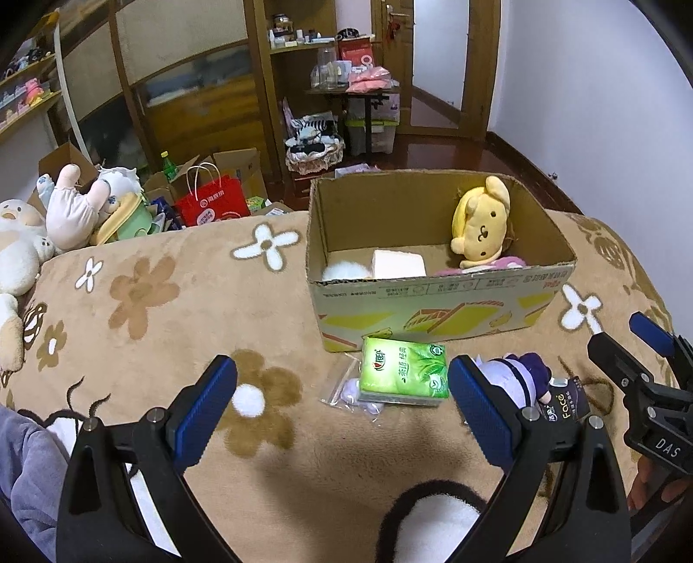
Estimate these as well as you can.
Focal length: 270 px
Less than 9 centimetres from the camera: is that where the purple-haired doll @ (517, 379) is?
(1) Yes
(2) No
2
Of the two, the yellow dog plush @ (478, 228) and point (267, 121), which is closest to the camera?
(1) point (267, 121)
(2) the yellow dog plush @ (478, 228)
2
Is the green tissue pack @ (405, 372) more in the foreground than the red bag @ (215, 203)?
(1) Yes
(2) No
1
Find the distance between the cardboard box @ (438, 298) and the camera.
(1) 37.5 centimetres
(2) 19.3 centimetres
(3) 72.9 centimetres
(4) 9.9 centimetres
2
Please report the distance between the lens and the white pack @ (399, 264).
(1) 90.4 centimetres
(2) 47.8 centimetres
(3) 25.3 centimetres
3
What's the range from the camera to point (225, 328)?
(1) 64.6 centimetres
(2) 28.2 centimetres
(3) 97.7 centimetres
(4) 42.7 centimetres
2
